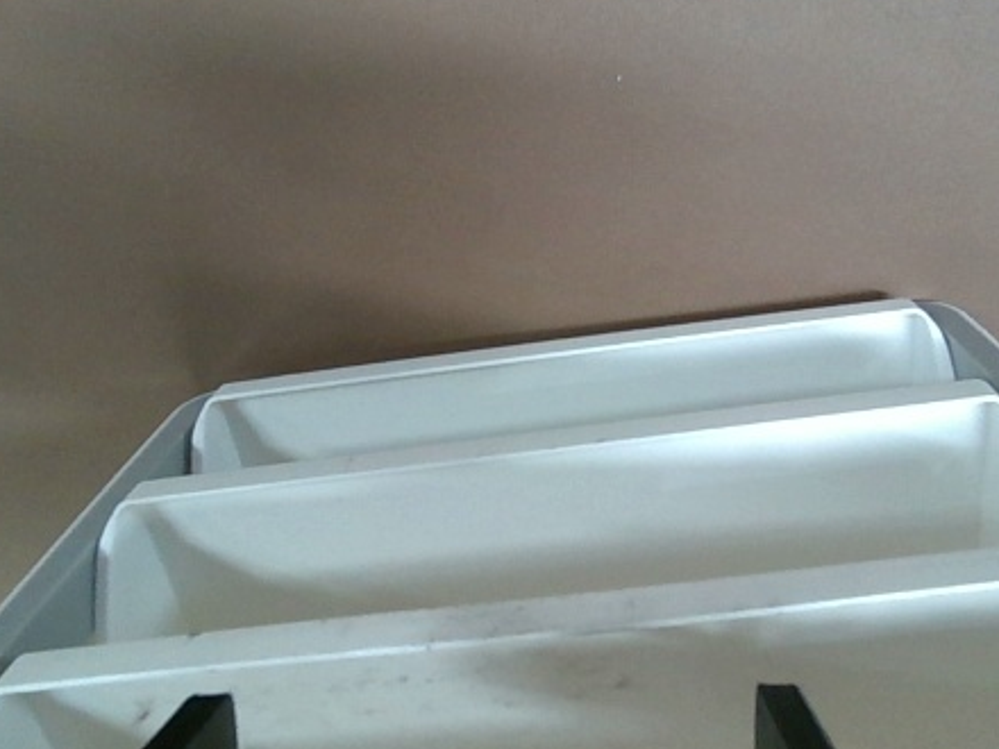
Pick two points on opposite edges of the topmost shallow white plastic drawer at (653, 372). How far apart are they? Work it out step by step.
Physical span ≈ 25.5 cm
Edge pixels: (196, 429), (941, 337)
Span in pixels = √((941 − 196)² + (429 − 337)²) = 751 px
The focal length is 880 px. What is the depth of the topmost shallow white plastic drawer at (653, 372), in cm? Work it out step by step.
Depth = focal length × physical span ÷ span in pixels = 880 × 25.5 ÷ 751 = 29.9 cm
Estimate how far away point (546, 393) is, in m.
0.308
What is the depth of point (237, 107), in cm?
28.6
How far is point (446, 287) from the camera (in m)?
0.313
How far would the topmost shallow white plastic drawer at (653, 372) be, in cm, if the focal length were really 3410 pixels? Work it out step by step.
Depth = focal length × physical span ÷ span in pixels = 3410 × 25.5 ÷ 751 = 115.8 cm
